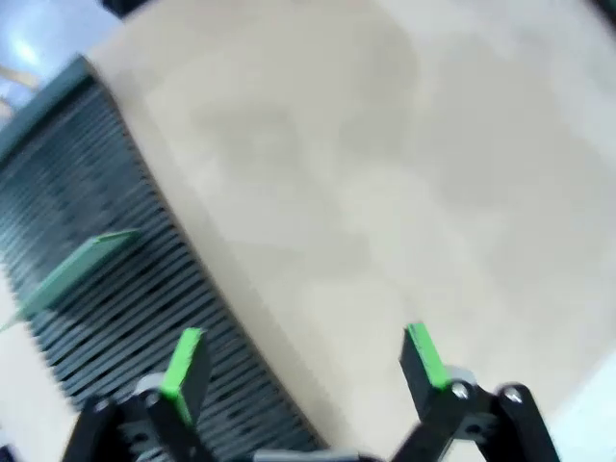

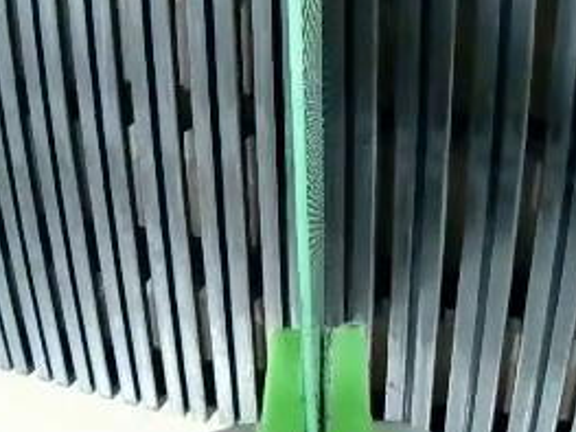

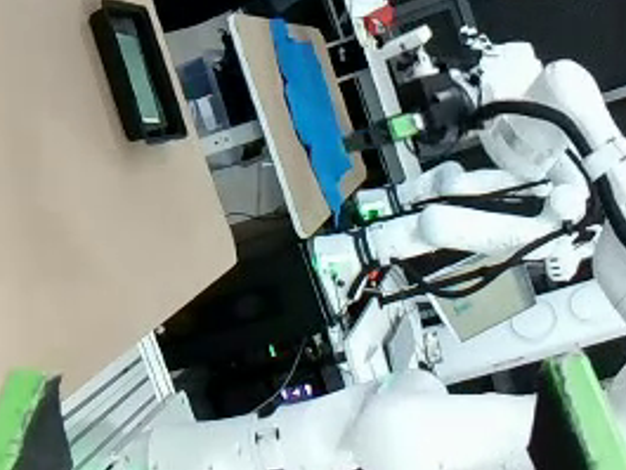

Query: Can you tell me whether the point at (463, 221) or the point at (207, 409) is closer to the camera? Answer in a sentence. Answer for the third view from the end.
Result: Of the point at (463, 221) and the point at (207, 409), the camera is closer to the point at (207, 409).
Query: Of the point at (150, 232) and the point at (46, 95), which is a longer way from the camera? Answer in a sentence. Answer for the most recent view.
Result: Ranking the point at (150, 232) and the point at (46, 95) by depth, the farther comes out as the point at (150, 232).
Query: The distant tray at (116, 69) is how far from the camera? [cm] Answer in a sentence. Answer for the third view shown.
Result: Looking through the camera, the distant tray at (116, 69) is about 100.0 centimetres away.
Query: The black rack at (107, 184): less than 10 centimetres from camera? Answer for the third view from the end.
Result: No.
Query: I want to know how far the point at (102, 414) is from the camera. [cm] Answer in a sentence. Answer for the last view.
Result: The point at (102, 414) has a depth from the camera of 105.7 centimetres.
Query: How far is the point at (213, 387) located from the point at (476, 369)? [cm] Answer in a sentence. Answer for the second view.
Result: The straight-line distance between the point at (213, 387) and the point at (476, 369) is 7.4 centimetres.
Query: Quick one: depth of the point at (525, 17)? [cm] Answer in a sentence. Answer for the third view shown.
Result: Measured from the camera, the point at (525, 17) is 472.3 centimetres away.
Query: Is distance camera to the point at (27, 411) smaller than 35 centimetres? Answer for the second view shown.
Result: Yes.
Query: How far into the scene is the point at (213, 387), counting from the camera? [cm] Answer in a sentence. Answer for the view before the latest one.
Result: The distance between the lens and the point at (213, 387) is 21.8 centimetres.
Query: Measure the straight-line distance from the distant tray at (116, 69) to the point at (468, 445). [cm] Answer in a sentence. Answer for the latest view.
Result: The actual distance between the distant tray at (116, 69) and the point at (468, 445) is close to 61.1 centimetres.
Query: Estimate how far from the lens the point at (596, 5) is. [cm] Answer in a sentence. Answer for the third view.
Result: The image puts the point at (596, 5) at a depth of 462.1 centimetres.
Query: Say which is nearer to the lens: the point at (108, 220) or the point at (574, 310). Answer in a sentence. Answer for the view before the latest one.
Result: Looking at the point at (108, 220) and the point at (574, 310), the camera sits closer to the point at (574, 310).
